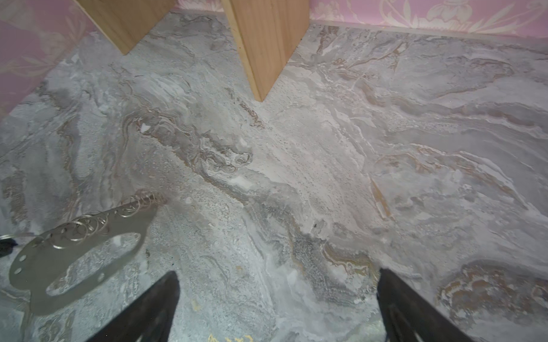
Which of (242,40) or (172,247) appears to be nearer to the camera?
(242,40)

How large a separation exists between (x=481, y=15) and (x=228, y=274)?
0.545m

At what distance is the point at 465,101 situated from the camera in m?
0.285

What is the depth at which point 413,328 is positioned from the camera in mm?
67

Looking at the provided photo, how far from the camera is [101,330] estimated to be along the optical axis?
0.220ft

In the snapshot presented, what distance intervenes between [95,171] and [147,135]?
104mm

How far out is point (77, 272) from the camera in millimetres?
290

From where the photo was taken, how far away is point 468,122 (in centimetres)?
27.2

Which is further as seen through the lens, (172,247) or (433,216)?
(172,247)

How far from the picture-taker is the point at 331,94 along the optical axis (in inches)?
13.03

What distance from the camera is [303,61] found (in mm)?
372

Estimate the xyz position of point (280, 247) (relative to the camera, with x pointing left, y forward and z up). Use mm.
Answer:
(-8, 254, -89)

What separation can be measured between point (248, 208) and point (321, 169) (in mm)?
113

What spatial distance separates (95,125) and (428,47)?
63.0 centimetres

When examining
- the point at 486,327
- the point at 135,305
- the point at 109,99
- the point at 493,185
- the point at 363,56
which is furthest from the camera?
the point at 109,99

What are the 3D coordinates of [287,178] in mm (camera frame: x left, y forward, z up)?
(-19, 288, -10)

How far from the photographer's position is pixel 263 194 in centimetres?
28.5

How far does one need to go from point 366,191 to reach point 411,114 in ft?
0.443

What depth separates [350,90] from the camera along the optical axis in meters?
0.328

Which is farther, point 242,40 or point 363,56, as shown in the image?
point 363,56

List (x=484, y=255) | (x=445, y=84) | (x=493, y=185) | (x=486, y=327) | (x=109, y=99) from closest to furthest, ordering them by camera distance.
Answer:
(x=486, y=327)
(x=484, y=255)
(x=493, y=185)
(x=445, y=84)
(x=109, y=99)

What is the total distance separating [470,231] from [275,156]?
24.8cm

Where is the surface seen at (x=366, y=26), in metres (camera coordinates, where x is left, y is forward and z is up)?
(-0.177, 0.379, 0.259)
